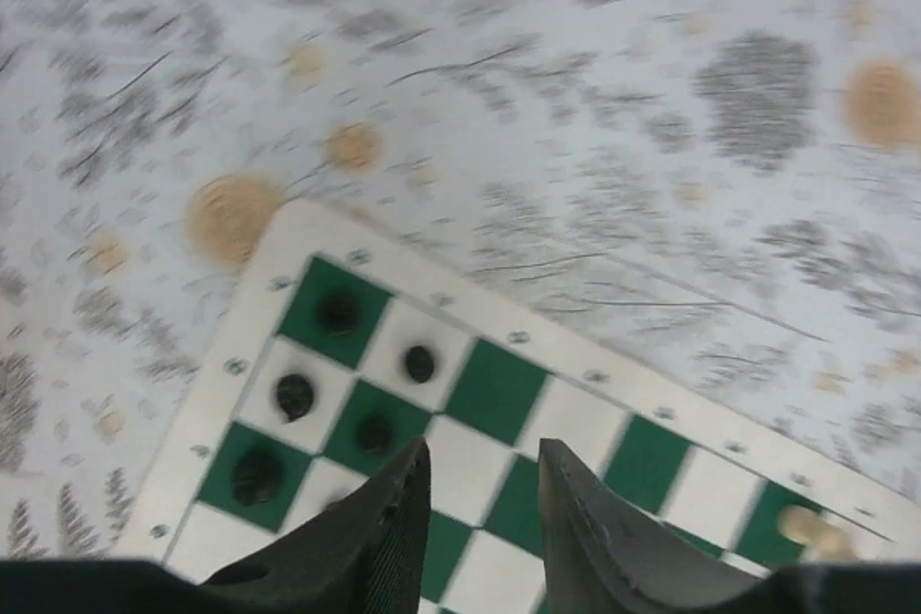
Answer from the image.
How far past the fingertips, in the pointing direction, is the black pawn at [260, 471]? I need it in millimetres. 59
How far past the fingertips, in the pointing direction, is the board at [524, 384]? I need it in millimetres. 95
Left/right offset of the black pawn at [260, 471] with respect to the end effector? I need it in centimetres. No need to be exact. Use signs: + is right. -9
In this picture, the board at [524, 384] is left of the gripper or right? right
